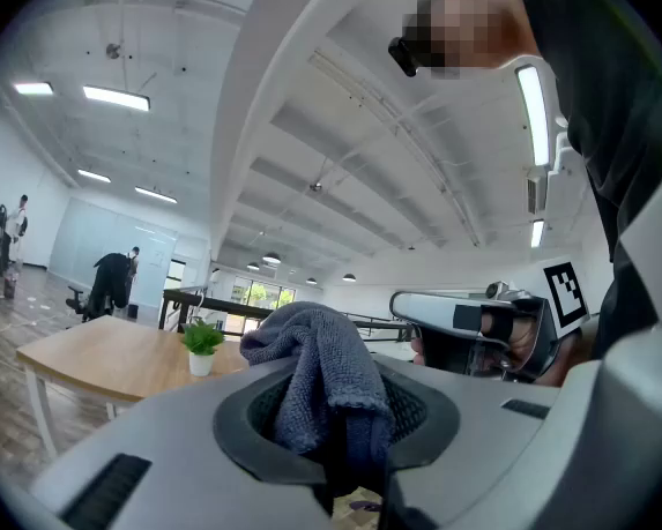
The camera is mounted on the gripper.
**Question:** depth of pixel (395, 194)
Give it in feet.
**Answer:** 11.6 ft

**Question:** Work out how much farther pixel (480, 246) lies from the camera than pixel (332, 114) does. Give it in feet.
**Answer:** 6.8 ft

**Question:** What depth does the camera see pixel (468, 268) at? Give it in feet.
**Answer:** 14.2 ft

